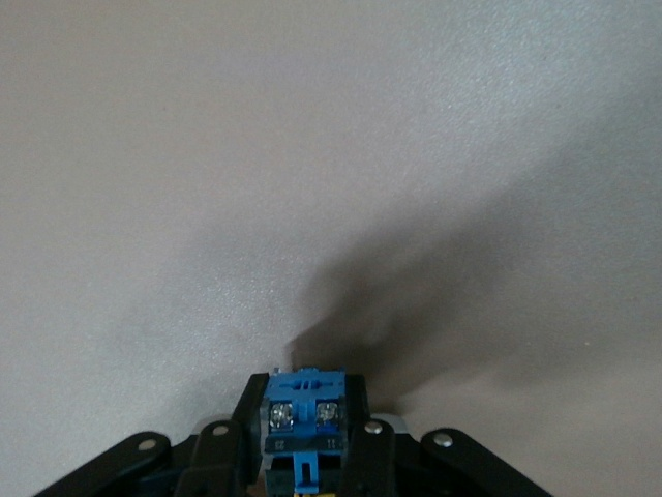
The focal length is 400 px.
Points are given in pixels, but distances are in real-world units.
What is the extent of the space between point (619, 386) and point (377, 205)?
0.112 meters

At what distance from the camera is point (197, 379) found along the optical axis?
18.4 cm

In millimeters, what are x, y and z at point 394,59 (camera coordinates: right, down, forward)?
(22, -68, 141)

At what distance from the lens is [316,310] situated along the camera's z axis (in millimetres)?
166

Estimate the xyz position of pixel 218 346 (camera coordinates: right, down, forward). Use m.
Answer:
(-0.051, 0.043, 0.178)

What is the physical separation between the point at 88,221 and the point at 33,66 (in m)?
0.069

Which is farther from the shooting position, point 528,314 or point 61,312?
point 61,312

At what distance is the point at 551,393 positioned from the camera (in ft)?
0.499

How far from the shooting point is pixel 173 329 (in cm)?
18.2

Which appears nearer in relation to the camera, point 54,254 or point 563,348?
point 563,348

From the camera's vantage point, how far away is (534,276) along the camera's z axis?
0.478ft

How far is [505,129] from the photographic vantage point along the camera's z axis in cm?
13.9

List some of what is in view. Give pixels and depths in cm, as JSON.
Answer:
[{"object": "yellow-capped button", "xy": [303, 425], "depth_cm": 13.7}]

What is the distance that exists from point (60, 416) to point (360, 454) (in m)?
0.185

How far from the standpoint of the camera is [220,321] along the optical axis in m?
0.176

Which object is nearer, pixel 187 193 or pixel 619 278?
pixel 619 278

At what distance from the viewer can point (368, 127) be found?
0.485 ft

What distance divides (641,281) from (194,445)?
0.518 ft
